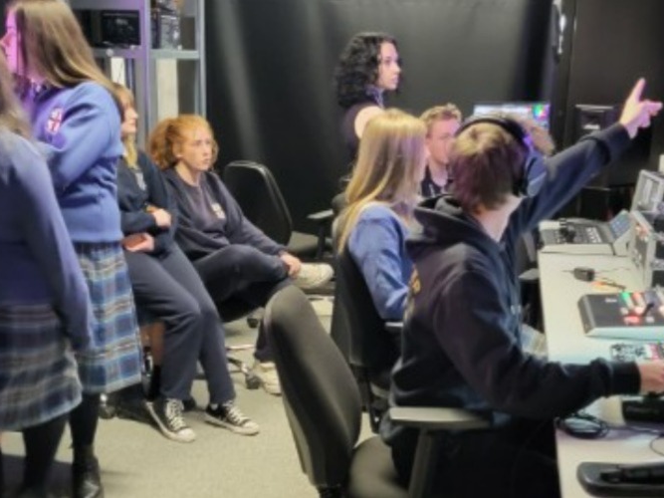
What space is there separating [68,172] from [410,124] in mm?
1054

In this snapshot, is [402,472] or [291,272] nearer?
[402,472]

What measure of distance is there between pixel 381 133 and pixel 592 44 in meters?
2.18

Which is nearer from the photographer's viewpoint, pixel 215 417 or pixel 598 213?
pixel 215 417

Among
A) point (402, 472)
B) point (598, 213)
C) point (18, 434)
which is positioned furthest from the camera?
point (598, 213)

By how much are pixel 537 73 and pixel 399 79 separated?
0.89m

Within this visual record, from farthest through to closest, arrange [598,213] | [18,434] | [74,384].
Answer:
[598,213] > [18,434] > [74,384]

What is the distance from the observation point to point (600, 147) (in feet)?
7.95

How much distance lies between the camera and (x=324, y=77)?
5476 millimetres

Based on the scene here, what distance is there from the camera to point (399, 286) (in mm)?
2396

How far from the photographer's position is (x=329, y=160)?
219 inches

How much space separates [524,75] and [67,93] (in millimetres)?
3561

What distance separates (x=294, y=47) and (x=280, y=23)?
172mm

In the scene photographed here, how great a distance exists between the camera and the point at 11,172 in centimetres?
202

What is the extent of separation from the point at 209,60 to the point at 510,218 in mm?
3762

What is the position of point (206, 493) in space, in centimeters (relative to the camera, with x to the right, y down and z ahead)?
(-40, 78, 274)

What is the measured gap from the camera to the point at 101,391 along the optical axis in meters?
2.54

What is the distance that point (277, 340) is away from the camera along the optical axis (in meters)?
1.71

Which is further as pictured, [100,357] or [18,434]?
[18,434]

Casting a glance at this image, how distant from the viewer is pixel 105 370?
253cm

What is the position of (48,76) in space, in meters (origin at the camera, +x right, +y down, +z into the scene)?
(-0.79, -0.48, 2.37)

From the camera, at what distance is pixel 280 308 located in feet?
5.81

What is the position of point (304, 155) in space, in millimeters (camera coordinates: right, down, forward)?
(-181, -603, 5561)
